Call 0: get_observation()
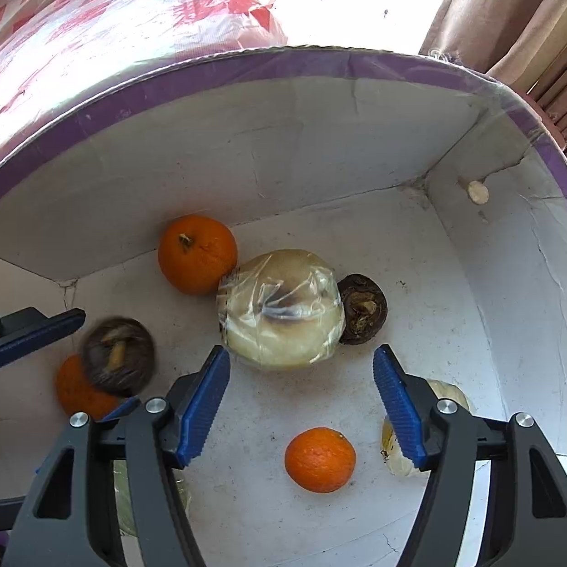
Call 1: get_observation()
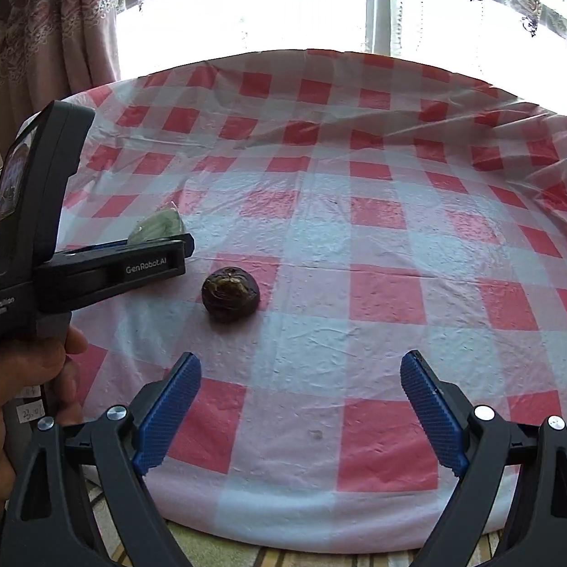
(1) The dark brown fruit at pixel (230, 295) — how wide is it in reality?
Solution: roughly 3.8 cm
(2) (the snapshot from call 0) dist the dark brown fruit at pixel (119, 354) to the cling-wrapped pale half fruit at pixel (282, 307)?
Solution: roughly 8.5 cm
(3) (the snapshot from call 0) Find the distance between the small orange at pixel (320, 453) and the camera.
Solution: roughly 11.4 cm
